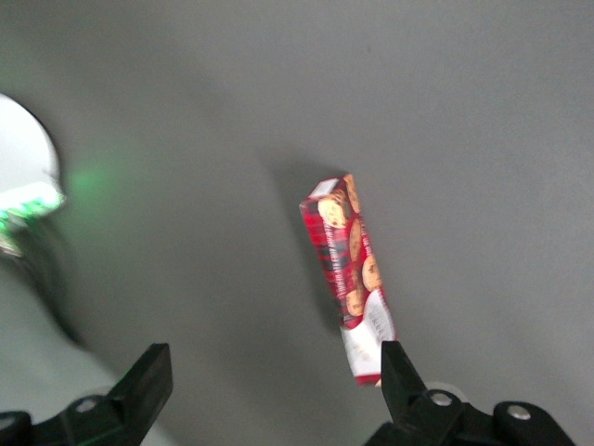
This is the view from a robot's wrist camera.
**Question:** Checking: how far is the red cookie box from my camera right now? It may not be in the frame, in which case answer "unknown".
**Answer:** About 374 millimeters

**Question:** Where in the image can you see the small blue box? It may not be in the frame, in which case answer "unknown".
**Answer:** unknown

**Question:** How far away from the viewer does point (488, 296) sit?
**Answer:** About 442 millimeters

